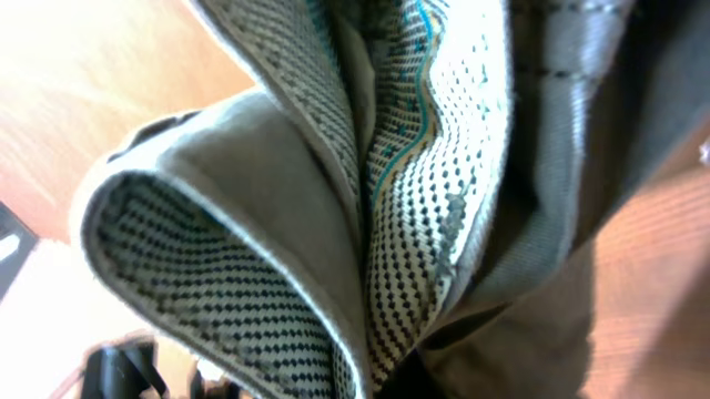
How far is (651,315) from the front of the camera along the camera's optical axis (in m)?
0.33

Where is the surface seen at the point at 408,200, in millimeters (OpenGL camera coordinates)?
(14, -1, -90)

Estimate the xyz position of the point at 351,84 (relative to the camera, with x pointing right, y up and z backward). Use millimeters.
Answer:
(0, 36, -114)

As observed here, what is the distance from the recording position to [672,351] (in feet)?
0.99

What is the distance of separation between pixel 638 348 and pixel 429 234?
1.195 ft

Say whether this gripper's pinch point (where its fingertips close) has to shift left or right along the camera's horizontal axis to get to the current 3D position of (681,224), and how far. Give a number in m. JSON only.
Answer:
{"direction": "right", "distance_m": 0.307}

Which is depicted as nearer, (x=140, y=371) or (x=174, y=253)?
(x=174, y=253)

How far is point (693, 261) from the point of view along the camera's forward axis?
31.2 centimetres

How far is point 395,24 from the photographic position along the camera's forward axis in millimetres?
109

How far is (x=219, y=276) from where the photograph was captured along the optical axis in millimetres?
71

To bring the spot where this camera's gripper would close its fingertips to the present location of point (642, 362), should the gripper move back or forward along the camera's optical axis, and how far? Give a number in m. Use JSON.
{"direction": "forward", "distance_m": 0.222}

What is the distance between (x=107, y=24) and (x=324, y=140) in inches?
13.04

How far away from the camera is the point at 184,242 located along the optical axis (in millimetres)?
69

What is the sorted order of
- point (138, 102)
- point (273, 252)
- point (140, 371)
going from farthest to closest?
1. point (140, 371)
2. point (138, 102)
3. point (273, 252)

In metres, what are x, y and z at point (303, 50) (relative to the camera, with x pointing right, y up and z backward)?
(-0.012, 0.036, -0.087)

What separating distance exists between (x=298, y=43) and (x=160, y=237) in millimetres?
54

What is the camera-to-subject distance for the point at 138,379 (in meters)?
0.41

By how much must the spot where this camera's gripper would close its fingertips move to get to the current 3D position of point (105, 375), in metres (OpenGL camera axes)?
(-0.270, -0.160, -0.297)

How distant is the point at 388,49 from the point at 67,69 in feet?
1.29

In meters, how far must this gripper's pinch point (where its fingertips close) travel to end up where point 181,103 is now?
0.34

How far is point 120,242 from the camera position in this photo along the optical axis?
61 mm

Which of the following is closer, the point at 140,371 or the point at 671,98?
the point at 671,98

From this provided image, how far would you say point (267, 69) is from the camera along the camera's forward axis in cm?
7.8

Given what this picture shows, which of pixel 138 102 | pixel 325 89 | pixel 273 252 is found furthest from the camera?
pixel 138 102

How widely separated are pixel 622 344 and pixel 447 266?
368 mm

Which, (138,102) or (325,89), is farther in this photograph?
(138,102)

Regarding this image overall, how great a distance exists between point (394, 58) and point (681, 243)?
371 millimetres
